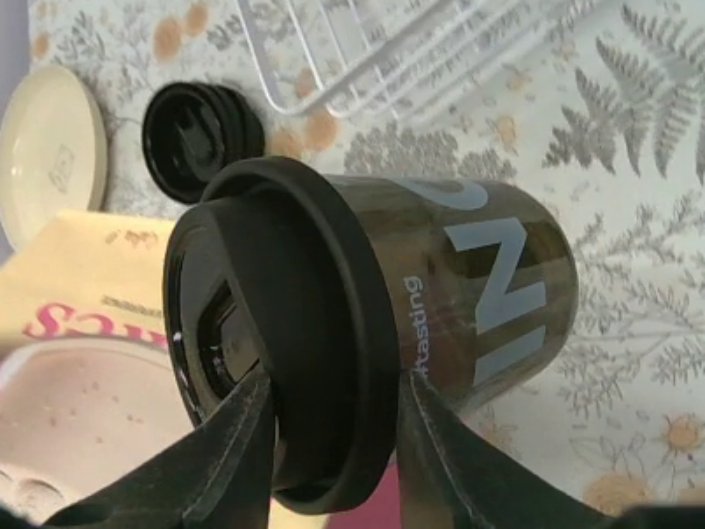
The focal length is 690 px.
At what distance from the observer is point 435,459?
3.72 inches

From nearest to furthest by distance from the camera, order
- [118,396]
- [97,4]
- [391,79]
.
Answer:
1. [118,396]
2. [391,79]
3. [97,4]

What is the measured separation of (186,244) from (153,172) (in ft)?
1.254

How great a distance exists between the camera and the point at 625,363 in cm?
35.8

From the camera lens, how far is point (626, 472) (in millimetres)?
355

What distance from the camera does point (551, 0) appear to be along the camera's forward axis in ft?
1.280

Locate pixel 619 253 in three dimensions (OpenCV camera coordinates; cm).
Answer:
(14.0, -0.6, 36.2)

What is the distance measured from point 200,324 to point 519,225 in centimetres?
9.1

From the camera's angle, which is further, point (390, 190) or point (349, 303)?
point (390, 190)

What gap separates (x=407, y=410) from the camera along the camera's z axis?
4.68 inches

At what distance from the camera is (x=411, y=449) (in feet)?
0.353

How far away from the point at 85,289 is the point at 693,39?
1.037 feet

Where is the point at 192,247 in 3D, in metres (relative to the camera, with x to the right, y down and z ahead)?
(-0.040, -0.004, 0.172)

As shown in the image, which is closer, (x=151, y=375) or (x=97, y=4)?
(x=151, y=375)

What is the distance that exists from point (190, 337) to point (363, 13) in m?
0.351

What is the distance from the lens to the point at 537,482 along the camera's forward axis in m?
0.087

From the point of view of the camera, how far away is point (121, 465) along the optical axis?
0.249m

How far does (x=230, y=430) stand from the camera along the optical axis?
0.107 meters

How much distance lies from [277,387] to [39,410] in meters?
0.176

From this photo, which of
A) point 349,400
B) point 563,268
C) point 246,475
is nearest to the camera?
point 246,475

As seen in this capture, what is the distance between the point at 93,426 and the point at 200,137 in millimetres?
301

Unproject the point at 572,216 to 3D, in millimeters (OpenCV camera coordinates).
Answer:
(120, -26, 378)

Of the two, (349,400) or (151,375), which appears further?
(151,375)
